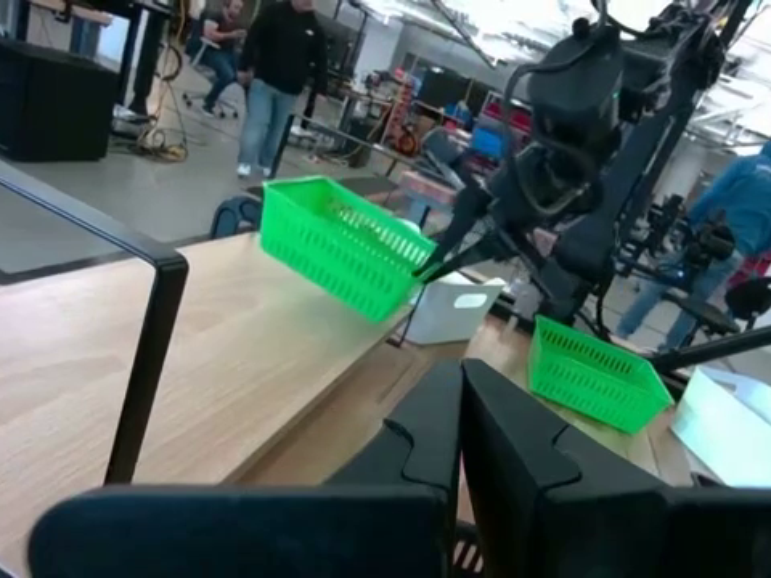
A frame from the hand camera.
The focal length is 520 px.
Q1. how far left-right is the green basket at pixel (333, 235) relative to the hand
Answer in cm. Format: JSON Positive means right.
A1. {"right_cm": -8.7}

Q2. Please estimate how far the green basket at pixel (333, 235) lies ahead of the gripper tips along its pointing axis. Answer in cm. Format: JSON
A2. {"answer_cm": 34.0}

